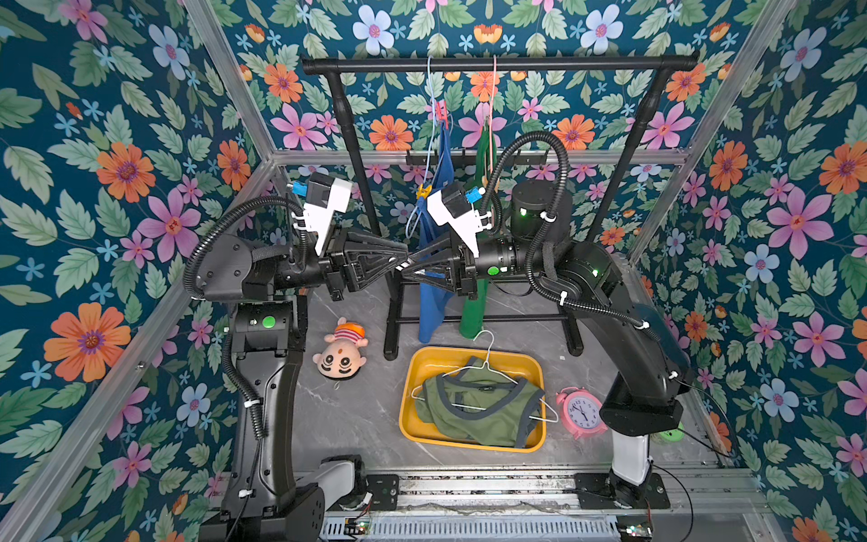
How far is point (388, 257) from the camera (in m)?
0.431
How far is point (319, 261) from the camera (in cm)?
39.0
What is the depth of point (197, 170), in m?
0.712
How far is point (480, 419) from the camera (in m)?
0.792
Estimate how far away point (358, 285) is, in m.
0.434
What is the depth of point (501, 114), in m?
0.872
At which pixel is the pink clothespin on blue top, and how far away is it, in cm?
(441, 106), 85.7 cm
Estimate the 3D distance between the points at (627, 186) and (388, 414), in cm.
98.8
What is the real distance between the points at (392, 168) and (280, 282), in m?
0.671
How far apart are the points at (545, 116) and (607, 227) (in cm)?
48.3
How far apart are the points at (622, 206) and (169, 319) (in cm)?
123.1
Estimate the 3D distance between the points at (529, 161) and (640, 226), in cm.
52.0
